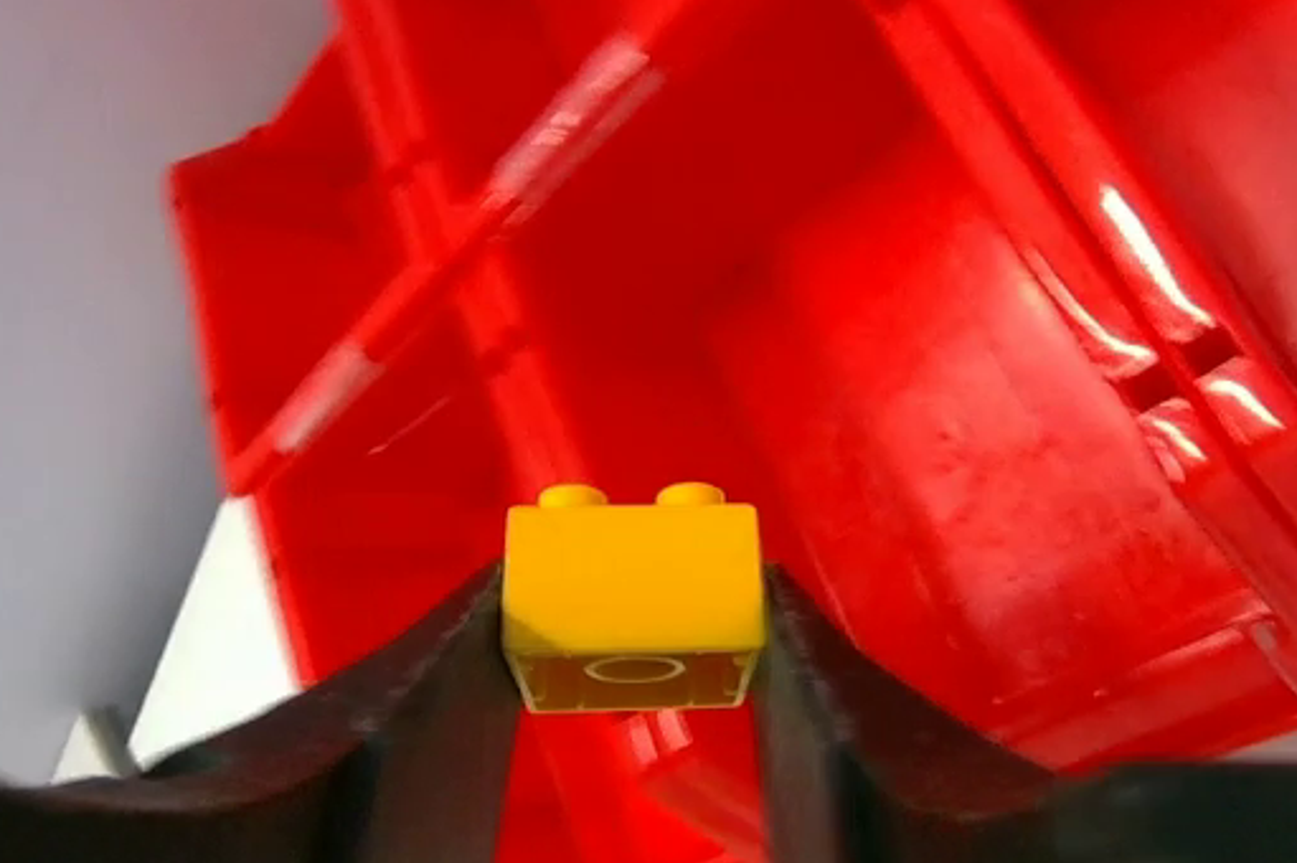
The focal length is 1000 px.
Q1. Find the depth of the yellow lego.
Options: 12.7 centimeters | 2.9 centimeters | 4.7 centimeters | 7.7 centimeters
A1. 12.7 centimeters

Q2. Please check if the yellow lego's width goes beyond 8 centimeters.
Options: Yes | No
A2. No

